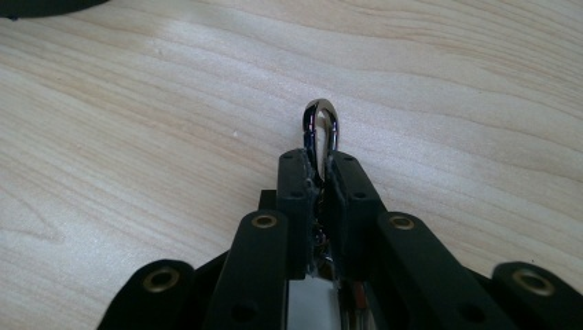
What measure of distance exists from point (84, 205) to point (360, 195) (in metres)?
0.10

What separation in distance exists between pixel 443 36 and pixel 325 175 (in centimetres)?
9.1

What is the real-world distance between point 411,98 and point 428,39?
0.03m

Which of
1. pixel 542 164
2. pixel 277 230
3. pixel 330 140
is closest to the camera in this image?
pixel 277 230

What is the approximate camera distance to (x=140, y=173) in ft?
0.38

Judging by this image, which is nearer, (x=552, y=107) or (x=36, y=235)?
(x=36, y=235)

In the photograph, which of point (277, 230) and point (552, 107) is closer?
point (277, 230)

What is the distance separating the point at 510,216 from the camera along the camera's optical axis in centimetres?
12.0

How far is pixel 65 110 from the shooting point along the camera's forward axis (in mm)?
117

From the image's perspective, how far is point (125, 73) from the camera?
0.12 m

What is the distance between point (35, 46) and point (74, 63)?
0.058 feet

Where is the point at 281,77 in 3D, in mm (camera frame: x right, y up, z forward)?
(-4, 36, 124)

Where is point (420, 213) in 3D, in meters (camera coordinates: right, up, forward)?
(0.051, -0.019, 0.118)

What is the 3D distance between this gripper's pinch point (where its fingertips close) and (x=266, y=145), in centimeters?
2.5

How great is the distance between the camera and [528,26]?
0.14 metres

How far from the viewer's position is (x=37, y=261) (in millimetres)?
107

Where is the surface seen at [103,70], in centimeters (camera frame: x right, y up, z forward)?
(-7.6, 3.8, 12.0)

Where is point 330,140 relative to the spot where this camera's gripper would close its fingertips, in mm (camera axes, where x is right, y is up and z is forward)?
(5, 15, -10)

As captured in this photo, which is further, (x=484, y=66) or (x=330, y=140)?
(x=484, y=66)

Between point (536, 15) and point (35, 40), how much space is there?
218 millimetres

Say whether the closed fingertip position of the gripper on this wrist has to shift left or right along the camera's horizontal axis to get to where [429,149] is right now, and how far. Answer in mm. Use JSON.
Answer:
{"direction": "right", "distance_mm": 48}

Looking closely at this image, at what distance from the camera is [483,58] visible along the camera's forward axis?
0.13 meters

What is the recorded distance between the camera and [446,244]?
0.12m

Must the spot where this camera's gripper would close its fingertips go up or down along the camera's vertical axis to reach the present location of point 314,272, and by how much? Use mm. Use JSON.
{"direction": "down", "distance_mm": 26}

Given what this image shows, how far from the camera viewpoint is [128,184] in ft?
0.37

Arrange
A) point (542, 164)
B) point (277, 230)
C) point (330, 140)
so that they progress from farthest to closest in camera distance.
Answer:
point (542, 164) → point (330, 140) → point (277, 230)

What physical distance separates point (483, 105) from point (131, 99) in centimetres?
14.7
